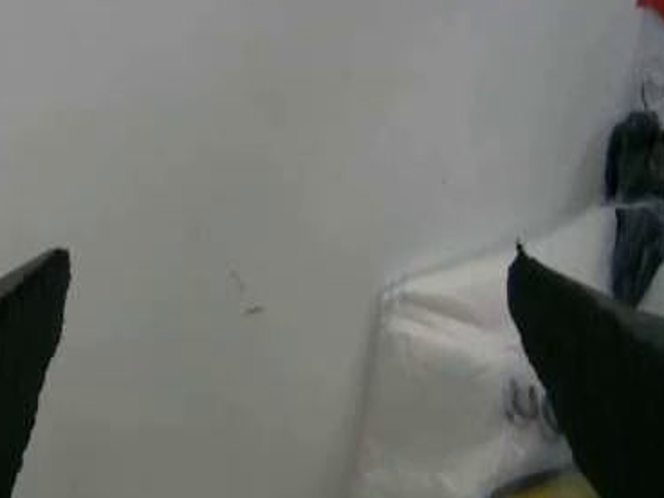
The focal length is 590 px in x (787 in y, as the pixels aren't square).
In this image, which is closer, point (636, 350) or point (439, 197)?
point (636, 350)

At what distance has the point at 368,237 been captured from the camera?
1.371ft

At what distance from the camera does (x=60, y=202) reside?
1.175ft

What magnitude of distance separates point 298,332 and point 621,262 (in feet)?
0.695

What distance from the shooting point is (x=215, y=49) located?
37.1 centimetres

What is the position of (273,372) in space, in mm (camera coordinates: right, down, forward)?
(-43, 66, 414)

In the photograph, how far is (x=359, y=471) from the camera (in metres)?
0.425

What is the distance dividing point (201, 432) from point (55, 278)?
307 millimetres

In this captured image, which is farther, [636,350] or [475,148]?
[475,148]

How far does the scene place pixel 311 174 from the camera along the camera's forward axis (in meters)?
0.401

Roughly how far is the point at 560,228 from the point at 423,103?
4.59 inches

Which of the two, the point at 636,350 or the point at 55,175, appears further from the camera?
the point at 55,175

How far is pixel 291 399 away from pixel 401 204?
0.424 feet

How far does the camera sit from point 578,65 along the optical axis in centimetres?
43.9

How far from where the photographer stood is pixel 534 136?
439 millimetres

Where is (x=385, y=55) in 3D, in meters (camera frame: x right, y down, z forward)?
(0.033, -0.096, 0.402)

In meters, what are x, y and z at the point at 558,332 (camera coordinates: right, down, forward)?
(0.041, 0.012, 0.116)

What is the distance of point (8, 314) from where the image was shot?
9.4 centimetres

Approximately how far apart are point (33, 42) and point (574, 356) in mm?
341

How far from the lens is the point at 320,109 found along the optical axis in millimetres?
395
